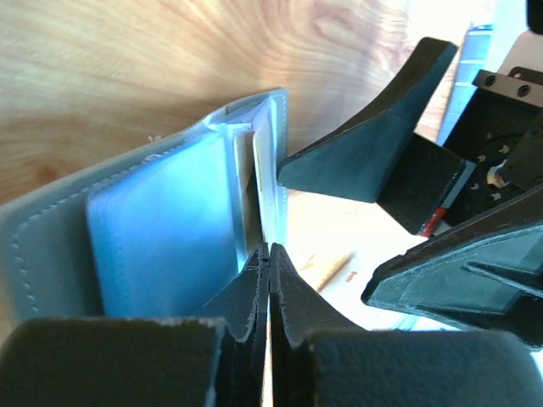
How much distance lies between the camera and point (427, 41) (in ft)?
0.679

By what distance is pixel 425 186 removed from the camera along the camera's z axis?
20.3cm

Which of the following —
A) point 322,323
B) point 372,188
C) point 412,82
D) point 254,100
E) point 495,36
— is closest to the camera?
point 322,323

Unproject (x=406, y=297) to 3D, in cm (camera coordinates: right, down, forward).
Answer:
(4.8, 3.3, 12.9)

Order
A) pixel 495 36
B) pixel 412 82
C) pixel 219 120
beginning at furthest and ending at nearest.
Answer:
pixel 495 36
pixel 412 82
pixel 219 120

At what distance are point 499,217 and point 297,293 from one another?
0.082 meters

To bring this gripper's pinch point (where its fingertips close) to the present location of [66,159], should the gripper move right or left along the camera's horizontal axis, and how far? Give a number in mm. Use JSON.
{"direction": "left", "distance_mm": 62}

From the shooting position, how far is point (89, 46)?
110 mm

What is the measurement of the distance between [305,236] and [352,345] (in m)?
0.224

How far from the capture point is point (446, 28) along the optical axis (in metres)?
0.408

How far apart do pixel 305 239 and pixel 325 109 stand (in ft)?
0.292

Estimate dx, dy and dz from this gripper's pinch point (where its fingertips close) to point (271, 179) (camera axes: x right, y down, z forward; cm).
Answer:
(0.1, -3.0, 2.7)

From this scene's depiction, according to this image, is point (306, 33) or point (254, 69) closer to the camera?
point (254, 69)

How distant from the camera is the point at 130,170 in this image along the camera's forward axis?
0.103 m

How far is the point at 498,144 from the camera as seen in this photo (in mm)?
185

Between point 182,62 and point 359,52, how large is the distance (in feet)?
0.511

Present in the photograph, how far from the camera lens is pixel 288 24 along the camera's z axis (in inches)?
7.20

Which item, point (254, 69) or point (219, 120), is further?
point (254, 69)

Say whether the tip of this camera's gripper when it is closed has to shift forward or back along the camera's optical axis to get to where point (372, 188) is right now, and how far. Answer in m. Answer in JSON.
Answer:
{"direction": "forward", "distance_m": 0.074}

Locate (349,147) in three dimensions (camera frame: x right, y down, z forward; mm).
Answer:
(42, -30, 197)

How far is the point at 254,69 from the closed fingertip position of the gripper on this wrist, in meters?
0.085

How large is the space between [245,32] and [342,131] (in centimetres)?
6.8

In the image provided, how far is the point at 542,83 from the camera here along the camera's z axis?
17.5 centimetres

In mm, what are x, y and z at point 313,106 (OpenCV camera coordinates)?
(25, -58, 221)

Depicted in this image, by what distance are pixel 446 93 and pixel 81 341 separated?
20.96 inches

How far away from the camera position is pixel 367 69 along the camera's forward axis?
0.269 meters

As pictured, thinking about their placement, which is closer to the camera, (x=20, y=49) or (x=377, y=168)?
(x=20, y=49)
